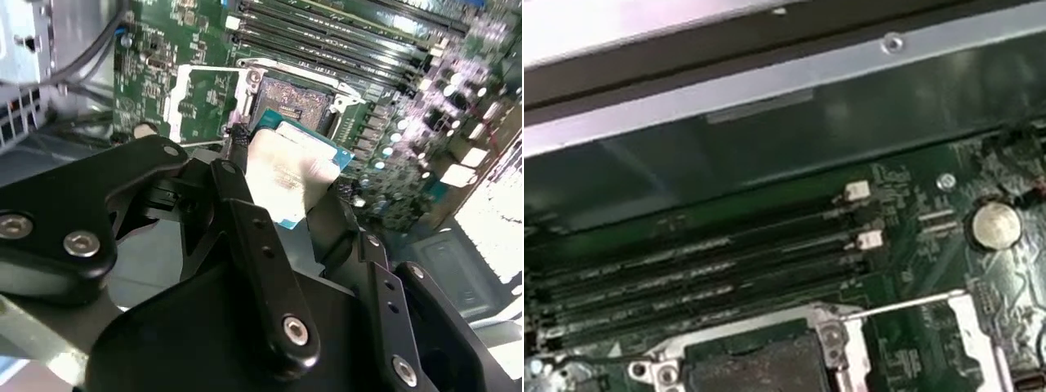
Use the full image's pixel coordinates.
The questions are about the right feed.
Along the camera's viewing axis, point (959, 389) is 0.280m out.
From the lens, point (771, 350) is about 0.281m away.
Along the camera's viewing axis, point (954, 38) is 0.147m out.
